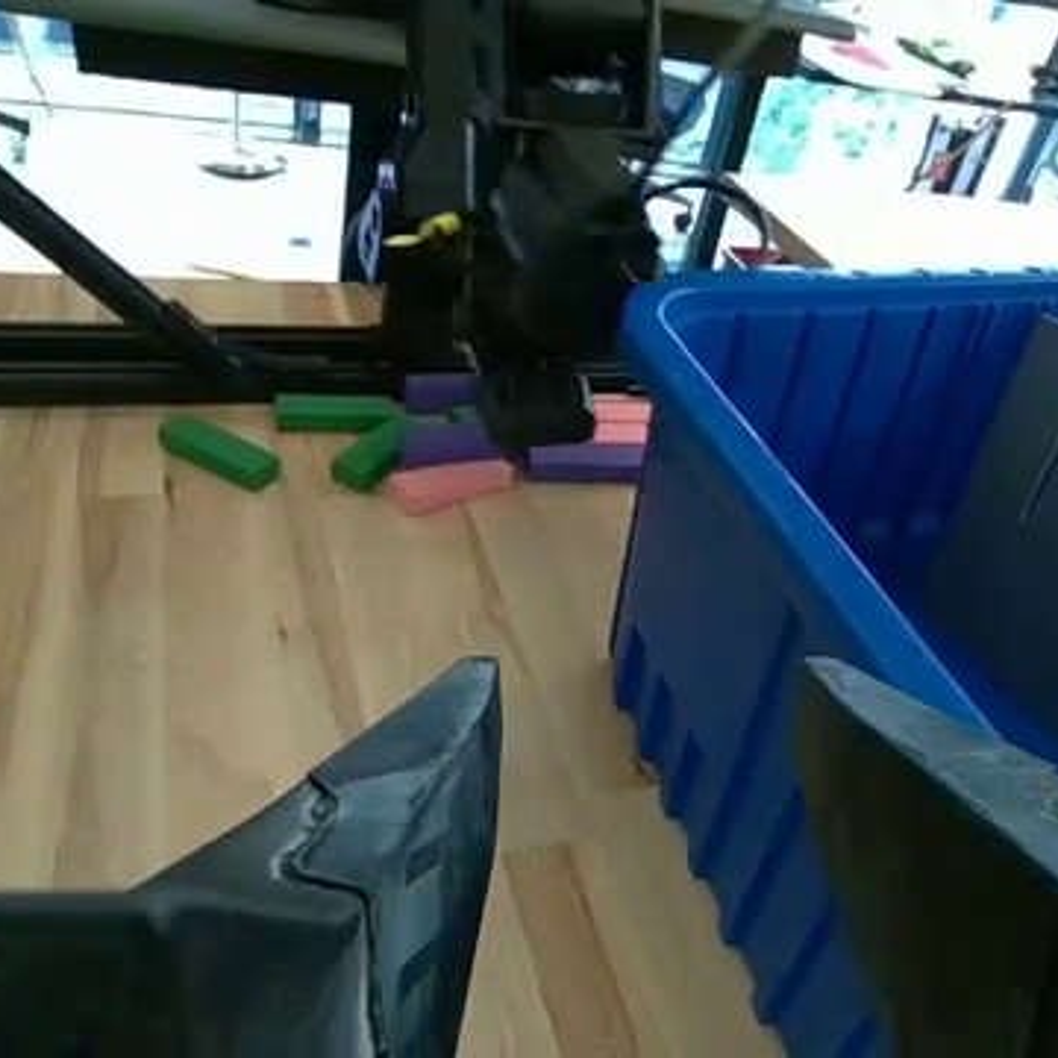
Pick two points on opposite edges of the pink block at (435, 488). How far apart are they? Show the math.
Physical size ≈ 7.8 cm
Edge pixels: (392, 495), (512, 478)
Apparent size = √((512 − 392)² + (495 − 478)²) = 121 px
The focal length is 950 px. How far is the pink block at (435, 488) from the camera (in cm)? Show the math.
Depth = focal length × physical size / apparent size = 950 × 7.8 / 121 = 61.2 cm
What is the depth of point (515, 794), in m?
0.42
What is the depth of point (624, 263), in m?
0.40
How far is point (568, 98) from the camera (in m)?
0.41
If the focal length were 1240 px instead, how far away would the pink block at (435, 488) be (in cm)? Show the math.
Depth = focal length × physical size / apparent size = 1240 × 7.8 / 121 = 79.9 cm
